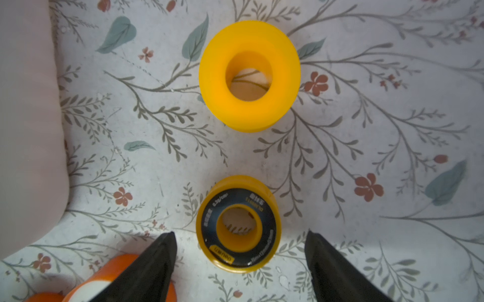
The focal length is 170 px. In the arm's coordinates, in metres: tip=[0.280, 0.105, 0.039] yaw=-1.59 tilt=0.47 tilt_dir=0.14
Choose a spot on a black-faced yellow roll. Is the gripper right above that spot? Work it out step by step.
Black-faced yellow roll: at (209, 222)
Going straight down, the gripper lands at: (244, 221)
Gap right in the image ~ -0.021 m
Gap up in the image ~ 0.007 m
Image right, in the arm's axes = (cos(yaw), sin(yaw)) = (cos(-1.59), sin(-1.59)) = (-0.019, -1.000)
Image up, in the arm's axes = (-sin(yaw), cos(yaw)) = (1.000, -0.019)
Move = gap right * image right + gap up * image up = -0.021 * (-0.019, -1.000) + 0.007 * (1.000, -0.019) = (0.007, 0.021) m
Goal = tip + move = (0.280, 0.105) + (0.007, 0.021) = (0.287, 0.126) m
Distance to move = sqrt(0.007**2 + 0.021**2) = 0.022 m
Lined up (within 0.02 m)? 0.022 >= 0.02, so no
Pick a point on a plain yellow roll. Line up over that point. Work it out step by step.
Plain yellow roll: at (211, 75)
Going straight down, the gripper lands at: (244, 221)
Gap right in the image ~ -0.018 m
Gap up in the image ~ 0.089 m
Image right, in the arm's axes = (cos(yaw), sin(yaw)) = (cos(-1.59), sin(-1.59)) = (-0.019, -1.000)
Image up, in the arm's axes = (-sin(yaw), cos(yaw)) = (1.000, -0.019)
Move = gap right * image right + gap up * image up = -0.018 * (-0.019, -1.000) + 0.089 * (1.000, -0.019) = (0.089, 0.016) m
Goal = tip + move = (0.280, 0.105) + (0.089, 0.016) = (0.369, 0.121) m
Distance to move = sqrt(0.089**2 + 0.016**2) = 0.090 m
Lined up already (within 0.02 m)? 0.090 >= 0.02, so no
